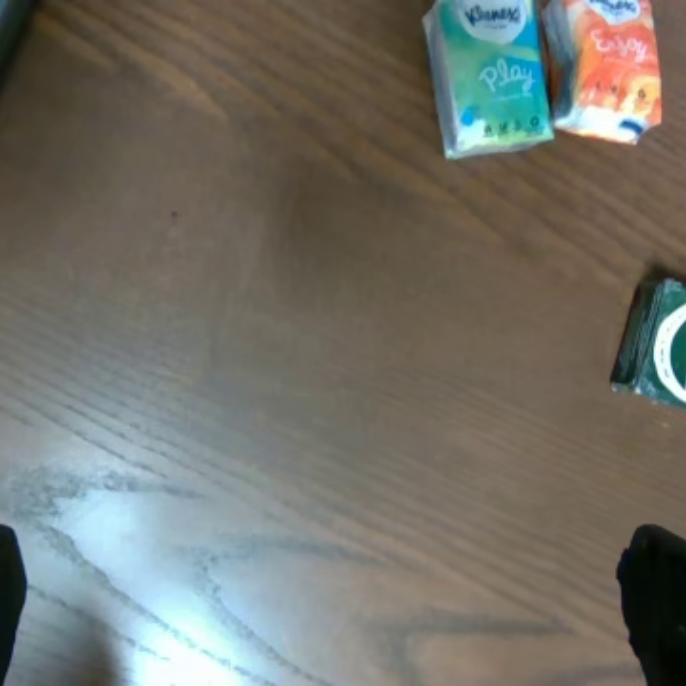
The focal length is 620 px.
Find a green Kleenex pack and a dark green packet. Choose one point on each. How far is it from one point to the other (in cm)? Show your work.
Green Kleenex pack: pixel (484, 40), depth ≈ 29.9 cm
Dark green packet: pixel (683, 364), depth ≈ 32.3 cm
Difference across the image ≈ 19.3 cm
Depth difference = 32.3 - 29.9 = 2.4 cm
Total distance = sqrt(difference across the image^2 + depth difference^2) = sqrt(19.3^2 + 2.4^2) = 19.4 cm
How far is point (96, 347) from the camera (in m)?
0.313
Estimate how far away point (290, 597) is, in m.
0.328
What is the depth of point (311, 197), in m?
0.323
